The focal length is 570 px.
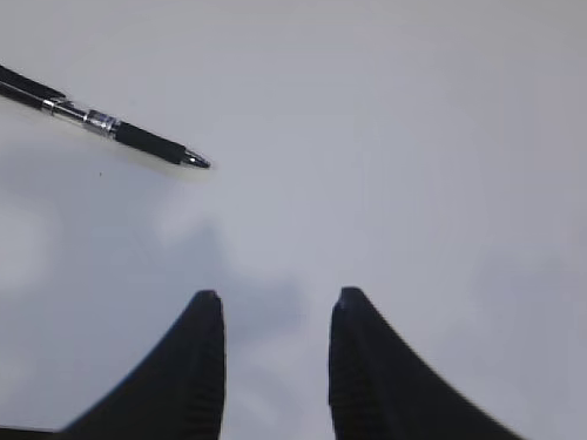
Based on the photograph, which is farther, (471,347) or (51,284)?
(471,347)

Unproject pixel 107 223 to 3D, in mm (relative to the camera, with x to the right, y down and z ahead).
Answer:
(-100, 2, 310)

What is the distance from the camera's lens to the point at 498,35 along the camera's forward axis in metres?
0.393

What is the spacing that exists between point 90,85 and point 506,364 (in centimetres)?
28.5

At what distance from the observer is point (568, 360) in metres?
0.342

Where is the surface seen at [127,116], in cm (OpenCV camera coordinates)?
(-9.6, -5.9, 32.7)

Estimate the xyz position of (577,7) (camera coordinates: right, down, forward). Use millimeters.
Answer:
(203, -153, 413)

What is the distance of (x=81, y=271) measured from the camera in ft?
0.988

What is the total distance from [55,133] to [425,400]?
11.40 inches

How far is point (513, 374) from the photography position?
33.3cm

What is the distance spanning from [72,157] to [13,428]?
0.138 m

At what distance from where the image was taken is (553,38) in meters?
0.401

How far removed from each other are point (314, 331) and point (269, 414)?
48mm

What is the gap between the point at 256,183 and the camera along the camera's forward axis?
0.332m

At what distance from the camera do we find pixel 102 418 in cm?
7.5

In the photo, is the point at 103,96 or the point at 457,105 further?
the point at 457,105

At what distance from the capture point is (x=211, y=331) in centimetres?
9.9

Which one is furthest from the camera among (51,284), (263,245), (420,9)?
(420,9)

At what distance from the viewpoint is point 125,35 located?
339 millimetres

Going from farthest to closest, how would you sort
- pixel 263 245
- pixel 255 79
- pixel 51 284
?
pixel 255 79, pixel 263 245, pixel 51 284

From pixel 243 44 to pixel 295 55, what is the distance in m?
0.033

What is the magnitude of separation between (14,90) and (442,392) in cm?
30.0
